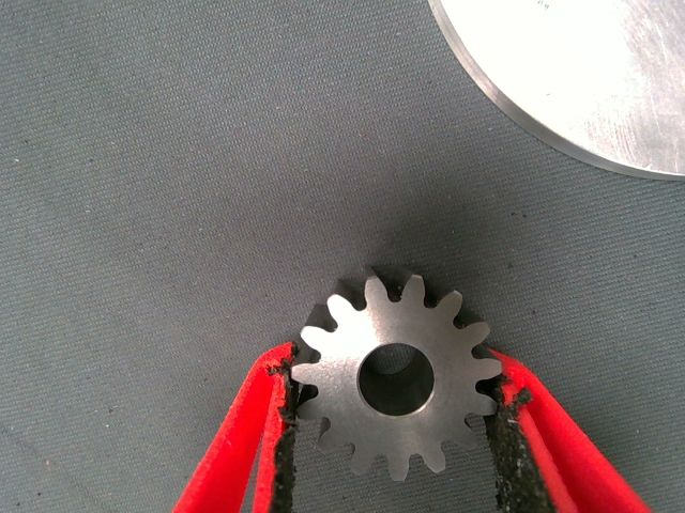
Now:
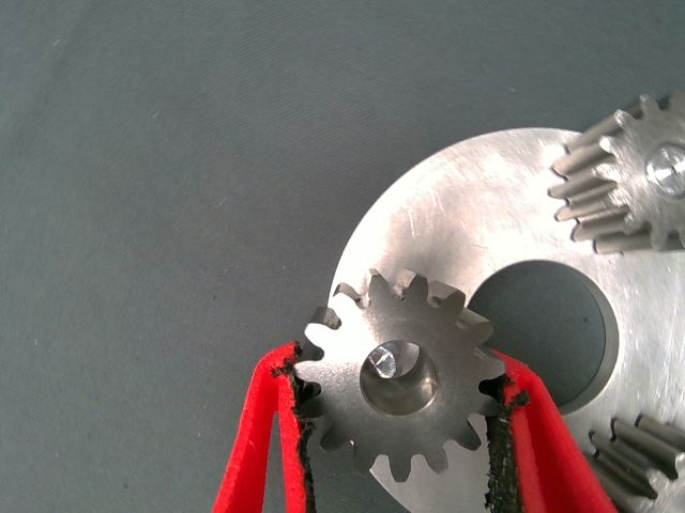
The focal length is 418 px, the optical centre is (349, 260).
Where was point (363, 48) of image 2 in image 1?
out of view
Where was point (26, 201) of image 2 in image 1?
out of view
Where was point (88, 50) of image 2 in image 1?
out of view
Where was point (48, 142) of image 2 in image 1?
out of view
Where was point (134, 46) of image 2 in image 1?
out of view
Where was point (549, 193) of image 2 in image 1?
out of view
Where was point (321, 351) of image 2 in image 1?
on the gripper
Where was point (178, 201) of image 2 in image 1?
out of view
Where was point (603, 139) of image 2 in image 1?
out of view
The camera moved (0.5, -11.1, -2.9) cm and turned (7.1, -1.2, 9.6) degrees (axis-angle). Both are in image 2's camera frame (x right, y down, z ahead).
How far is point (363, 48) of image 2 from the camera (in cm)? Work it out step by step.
Match in image 1: out of view, so can't triangulate
Depth by eye ≈ 14.3 cm
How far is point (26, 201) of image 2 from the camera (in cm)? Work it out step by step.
Match in image 1: out of view, so can't triangulate
Depth by eye ≈ 14.1 cm
